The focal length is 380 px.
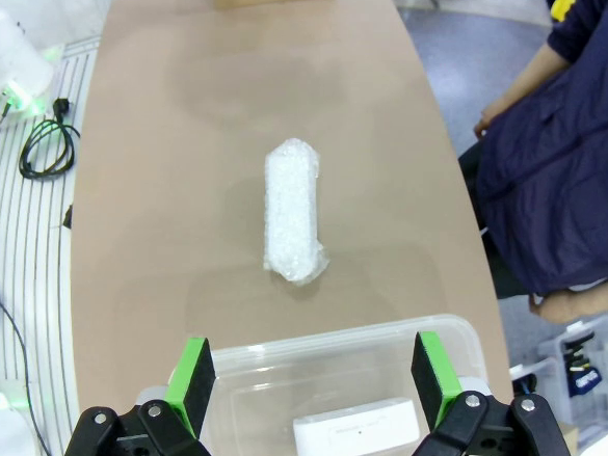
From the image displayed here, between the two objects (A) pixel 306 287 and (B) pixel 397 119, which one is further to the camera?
(B) pixel 397 119

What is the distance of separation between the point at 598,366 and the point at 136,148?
1.872 metres

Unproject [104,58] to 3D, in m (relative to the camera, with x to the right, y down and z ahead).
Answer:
(-0.378, -0.323, 0.602)

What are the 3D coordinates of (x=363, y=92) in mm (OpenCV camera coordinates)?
(96, -219, 586)

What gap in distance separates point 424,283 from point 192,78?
485 millimetres

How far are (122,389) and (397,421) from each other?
345mm

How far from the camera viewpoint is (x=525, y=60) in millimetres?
1905

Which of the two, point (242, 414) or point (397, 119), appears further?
point (397, 119)

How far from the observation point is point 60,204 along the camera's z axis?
0.647 m

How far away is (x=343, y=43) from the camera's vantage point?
2.043ft

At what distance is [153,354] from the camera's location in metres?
0.445

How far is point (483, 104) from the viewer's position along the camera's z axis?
5.711ft

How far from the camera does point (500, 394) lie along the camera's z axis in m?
0.440

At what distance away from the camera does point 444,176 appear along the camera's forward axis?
0.542 meters

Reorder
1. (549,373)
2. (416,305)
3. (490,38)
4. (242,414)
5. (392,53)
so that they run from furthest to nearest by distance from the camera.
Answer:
(490,38) → (549,373) → (392,53) → (416,305) → (242,414)

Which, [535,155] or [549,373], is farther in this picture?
[549,373]

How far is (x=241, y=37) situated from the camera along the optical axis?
24.36 inches

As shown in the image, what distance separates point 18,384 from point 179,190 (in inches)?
19.63

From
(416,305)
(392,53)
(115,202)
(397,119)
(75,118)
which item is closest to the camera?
(416,305)

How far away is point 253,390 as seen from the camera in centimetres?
43.8

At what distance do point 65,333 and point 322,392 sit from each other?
1.543ft

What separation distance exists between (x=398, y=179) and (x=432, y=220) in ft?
0.256

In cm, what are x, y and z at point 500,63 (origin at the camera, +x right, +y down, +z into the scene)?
(113.7, -96.1, 186.2)
